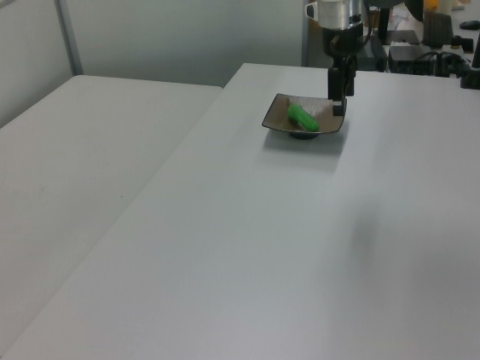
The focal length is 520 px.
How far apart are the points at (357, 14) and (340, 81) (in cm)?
11.8
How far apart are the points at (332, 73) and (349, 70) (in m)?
0.052
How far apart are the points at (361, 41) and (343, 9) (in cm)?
8.4
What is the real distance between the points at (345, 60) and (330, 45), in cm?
4.1
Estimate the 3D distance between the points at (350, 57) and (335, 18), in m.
0.114
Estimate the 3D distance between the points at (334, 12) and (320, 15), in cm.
3.3
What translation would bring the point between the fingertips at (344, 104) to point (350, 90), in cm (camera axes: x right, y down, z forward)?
2.0, -3.3, 2.3
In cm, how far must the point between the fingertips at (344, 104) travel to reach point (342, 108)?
5.2
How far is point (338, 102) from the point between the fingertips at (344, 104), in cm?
5.7
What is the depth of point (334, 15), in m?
0.930
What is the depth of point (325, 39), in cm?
97.9
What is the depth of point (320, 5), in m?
0.941
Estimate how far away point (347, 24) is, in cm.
93.3
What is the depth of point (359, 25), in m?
0.976
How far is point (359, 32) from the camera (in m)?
0.958
